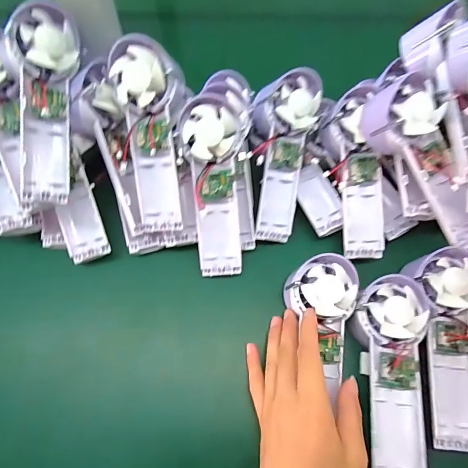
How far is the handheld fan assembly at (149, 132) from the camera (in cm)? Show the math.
Endpoints: (136, 33), (180, 230)
True size ≈ 19.5 cm
Size in pixels = √((180 − 136)² + (230 − 33)²) = 202 px
Focal length ≈ 350 px
Distance from the camera = focal length × true size ÷ size in pixels = 350 × 19.5 ÷ 202 = 33.8 cm
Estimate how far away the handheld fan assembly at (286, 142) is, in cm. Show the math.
Endpoints: (294, 68), (269, 242)
True size ≈ 19.3 cm
Size in pixels = √((294 − 269)² + (242 − 68)²) = 176 px
Distance from the camera = focal length × true size ÷ size in pixels = 350 × 19.3 ÷ 176 = 38.4 cm
